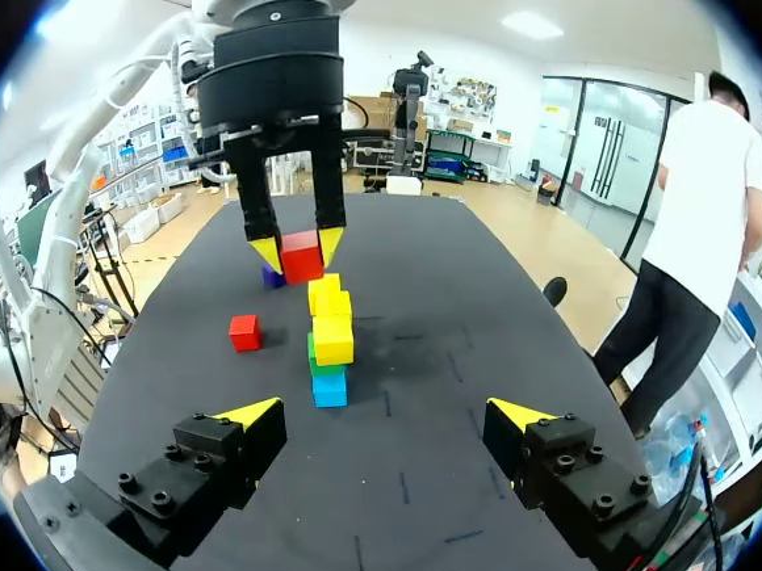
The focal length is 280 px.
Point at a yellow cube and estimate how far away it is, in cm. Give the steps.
Position in the image: (331, 331)
Edge pixels: (333, 317), (333, 364)
Span in the image = 364 - 317 = 47 px
Physical span ~ 3.8 cm
Distance from the camera = focal length * physical span / span in the image = 280 * 3.8 / 47 = 22.6 cm
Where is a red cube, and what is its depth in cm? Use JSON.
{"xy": [245, 331], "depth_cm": 27.5}
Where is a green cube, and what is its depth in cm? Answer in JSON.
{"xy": [312, 355], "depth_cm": 23.0}
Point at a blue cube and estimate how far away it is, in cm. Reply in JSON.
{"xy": [329, 387], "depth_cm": 23.9}
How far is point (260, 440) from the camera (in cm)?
7.8
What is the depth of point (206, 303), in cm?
34.1
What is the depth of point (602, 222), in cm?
293.3
